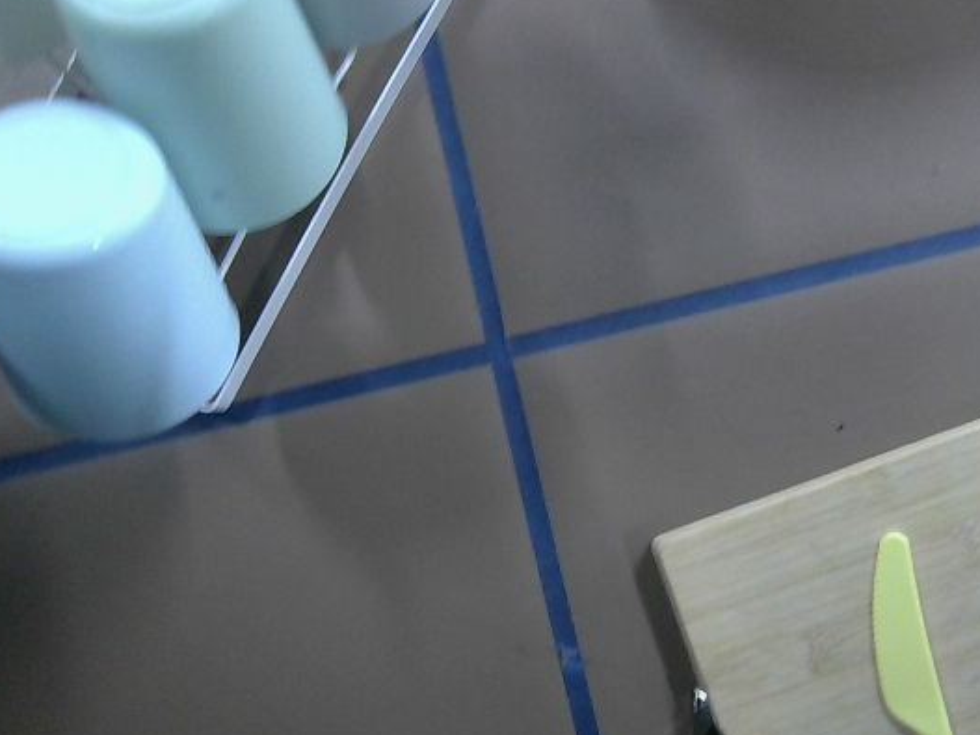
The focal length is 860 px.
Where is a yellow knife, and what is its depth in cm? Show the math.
Pixel: (910, 689)
Endpoints: (882, 689), (936, 675)
Size in the image = sqrt((936 - 882)^2 + (689 - 675)^2) = 56 px
Real size: about 2.3 cm
Depth = focal length * real size / size in the image = 860 * 2.3 / 56 = 35.3 cm
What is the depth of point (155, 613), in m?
0.36
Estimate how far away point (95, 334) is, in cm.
24.2
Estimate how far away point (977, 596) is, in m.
0.35
